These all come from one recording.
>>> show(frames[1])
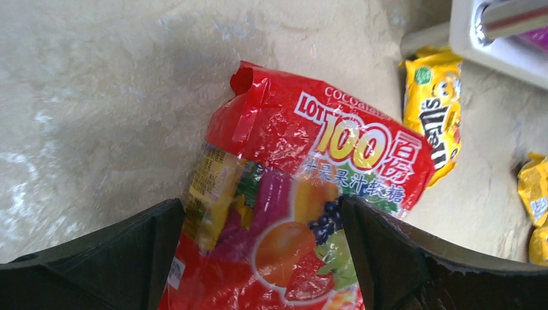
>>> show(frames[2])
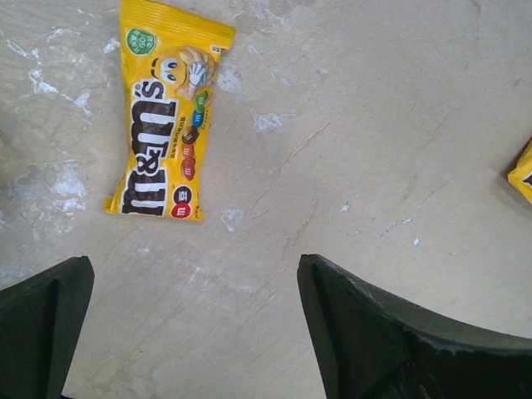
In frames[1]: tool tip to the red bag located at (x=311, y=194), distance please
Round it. About 3 centimetres.
